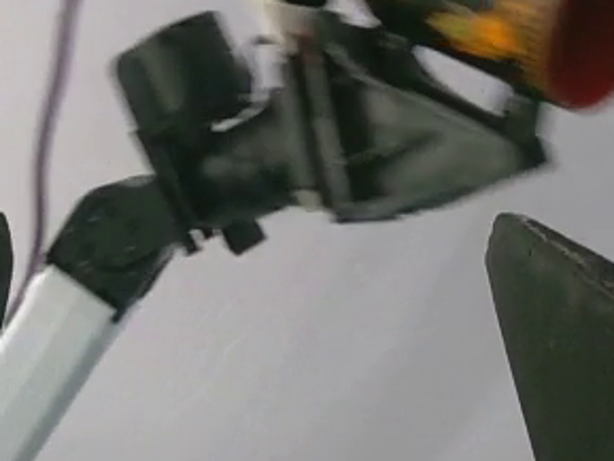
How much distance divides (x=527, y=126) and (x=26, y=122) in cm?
60.0

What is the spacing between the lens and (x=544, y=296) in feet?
0.41

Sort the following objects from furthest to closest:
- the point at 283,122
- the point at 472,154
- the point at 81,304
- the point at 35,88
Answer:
the point at 35,88
the point at 81,304
the point at 283,122
the point at 472,154

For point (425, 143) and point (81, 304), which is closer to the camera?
point (425, 143)

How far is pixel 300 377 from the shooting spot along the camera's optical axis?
2.744 ft

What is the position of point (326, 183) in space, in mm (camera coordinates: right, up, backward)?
(9, 22, -394)

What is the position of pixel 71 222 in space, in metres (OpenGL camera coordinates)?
(-0.132, 0.005, -0.462)

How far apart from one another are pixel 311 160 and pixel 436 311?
46.4cm

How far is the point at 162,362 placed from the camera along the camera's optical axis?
836mm

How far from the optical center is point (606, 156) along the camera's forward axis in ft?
2.69

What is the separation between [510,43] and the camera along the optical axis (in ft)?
1.06

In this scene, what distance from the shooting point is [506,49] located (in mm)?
327

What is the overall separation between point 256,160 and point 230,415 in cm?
45.9

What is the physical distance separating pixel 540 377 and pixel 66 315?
0.38m

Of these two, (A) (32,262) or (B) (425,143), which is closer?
(B) (425,143)

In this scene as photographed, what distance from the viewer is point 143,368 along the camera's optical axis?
836mm

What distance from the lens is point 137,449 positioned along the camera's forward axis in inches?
33.17

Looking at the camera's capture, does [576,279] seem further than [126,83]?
No

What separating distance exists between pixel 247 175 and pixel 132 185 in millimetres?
64

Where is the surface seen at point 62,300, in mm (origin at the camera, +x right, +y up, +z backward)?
(-138, -39, -468)

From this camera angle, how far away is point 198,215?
1.512ft

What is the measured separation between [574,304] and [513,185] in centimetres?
73.0

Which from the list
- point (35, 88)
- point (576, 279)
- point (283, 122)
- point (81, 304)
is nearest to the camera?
point (576, 279)
